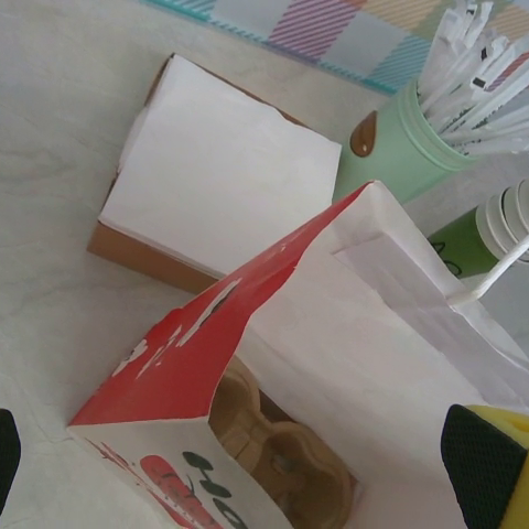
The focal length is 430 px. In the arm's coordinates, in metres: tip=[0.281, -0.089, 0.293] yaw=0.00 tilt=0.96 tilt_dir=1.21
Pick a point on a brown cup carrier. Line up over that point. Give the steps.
Brown cup carrier: pixel (288, 464)
Where the gripper would land: (65, 451)
Gap right in the picture ≈ 0.171 m
Gap up in the picture ≈ -0.011 m
Picture right, in the arm's axes = (cos(yaw), sin(yaw)) = (cos(0.00), sin(0.00)) = (1.000, 0.000)
Picture up, in the arm's axes = (-sin(yaw), cos(yaw)) = (0.000, 1.000)
Move = gap right × picture right + gap up × picture up = 0.171 × (1.000, 0.000) + (-0.011) × (0.000, 1.000) = (0.171, -0.011) m
Target = tip + move = (0.281, -0.089) + (0.171, -0.011) = (0.452, -0.100) m
Distance to move = √(0.171² + (-0.011)²) = 0.171 m
Lined up already (within 0.02 m)? 0.171 ≥ 0.02, so no
